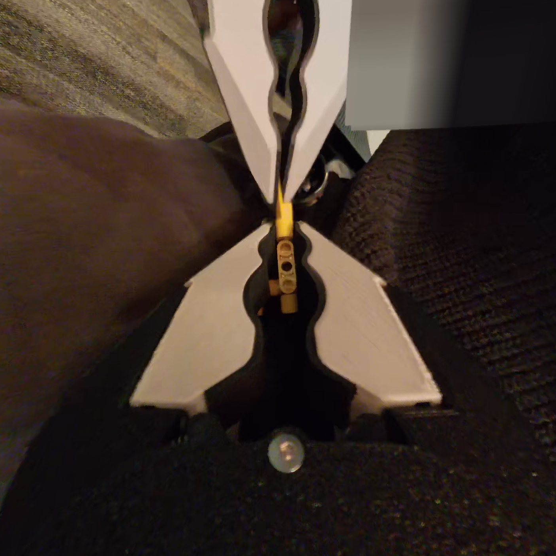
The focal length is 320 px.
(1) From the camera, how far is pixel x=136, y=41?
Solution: About 40.8 in from the camera.
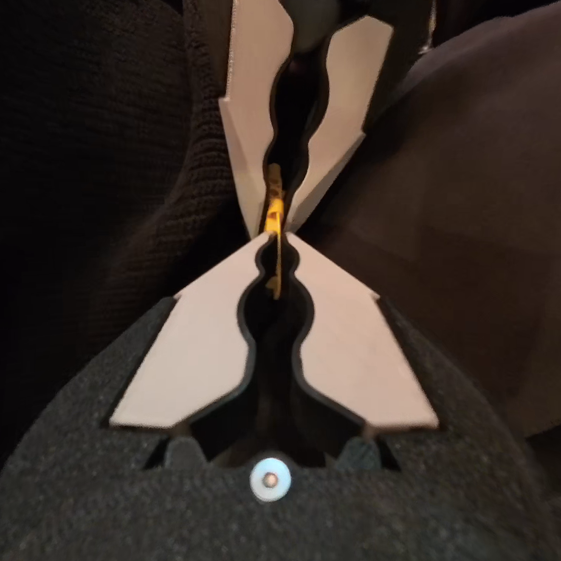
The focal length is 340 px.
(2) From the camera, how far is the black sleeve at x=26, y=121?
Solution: About 5.4 in from the camera.
